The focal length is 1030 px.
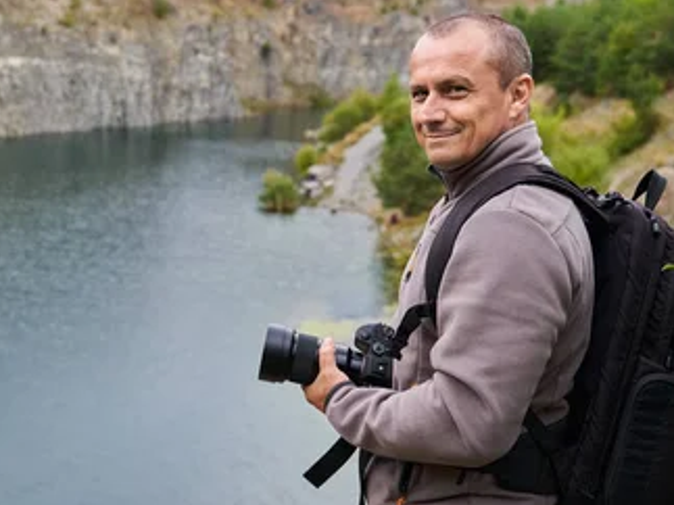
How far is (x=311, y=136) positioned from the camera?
5564cm

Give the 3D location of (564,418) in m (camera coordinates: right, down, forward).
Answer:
(0.55, 0.40, 2.60)

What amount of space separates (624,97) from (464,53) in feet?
102

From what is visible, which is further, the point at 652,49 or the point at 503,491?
the point at 652,49

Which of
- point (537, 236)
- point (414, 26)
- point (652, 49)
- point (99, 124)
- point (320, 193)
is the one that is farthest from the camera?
point (414, 26)

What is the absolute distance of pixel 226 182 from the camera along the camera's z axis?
127 ft

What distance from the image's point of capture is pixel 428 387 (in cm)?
238

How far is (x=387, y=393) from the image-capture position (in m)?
2.49

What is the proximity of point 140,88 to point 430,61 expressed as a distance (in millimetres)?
57482

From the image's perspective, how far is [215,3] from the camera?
6841cm

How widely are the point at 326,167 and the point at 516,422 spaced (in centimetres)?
3793

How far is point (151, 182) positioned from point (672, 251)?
35920 mm

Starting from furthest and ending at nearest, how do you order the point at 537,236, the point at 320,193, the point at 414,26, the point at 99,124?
1. the point at 414,26
2. the point at 99,124
3. the point at 320,193
4. the point at 537,236

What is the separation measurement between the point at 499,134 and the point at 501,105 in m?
0.07

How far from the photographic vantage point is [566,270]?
2.32m

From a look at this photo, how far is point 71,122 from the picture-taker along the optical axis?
5384cm

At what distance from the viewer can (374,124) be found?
47.6 m

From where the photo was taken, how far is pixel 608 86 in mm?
33479

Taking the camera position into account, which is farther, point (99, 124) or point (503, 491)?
point (99, 124)

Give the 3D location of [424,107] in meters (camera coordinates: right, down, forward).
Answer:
(0.22, -0.36, 2.60)

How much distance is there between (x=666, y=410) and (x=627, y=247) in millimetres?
391

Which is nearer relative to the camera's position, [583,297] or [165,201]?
[583,297]

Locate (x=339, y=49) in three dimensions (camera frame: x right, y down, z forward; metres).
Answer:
(0.14, -15.33, 77.52)
